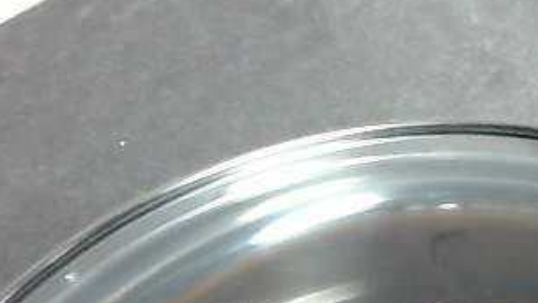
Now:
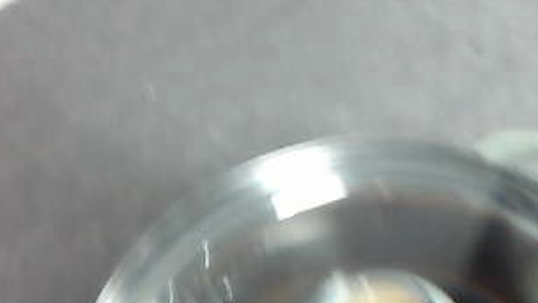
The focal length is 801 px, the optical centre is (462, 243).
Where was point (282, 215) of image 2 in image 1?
[267, 240]
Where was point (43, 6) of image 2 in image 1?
out of view
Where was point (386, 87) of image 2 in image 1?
hidden
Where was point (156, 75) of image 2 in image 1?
[130, 124]
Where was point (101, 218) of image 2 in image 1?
out of view
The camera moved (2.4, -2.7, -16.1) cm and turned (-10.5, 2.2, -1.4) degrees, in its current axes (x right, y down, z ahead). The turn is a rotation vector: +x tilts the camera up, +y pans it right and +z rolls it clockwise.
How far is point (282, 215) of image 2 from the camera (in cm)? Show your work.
Match in image 1: (267, 240)
Lens distortion: small
Corrected for the turn = (267, 240) rotated by (10.5, -2.2, 1.4) degrees = (232, 85)
Shift in y = 85 - 215 = -130 px
Pixels from centre = 85 - 243 = -158 px
Depth = (focal length * move down - pixels from centre * move ahead) / shift = (801 * (-2.7) - (-158) * (-16.1)) / (-130) = (-2162.7 - 2543.8) / (-130) = -4706.5 / (-130) = 36.2 cm
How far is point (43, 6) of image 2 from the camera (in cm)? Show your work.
Match in image 1: out of view, so can't triangulate
Depth by eye ≈ 58.9 cm
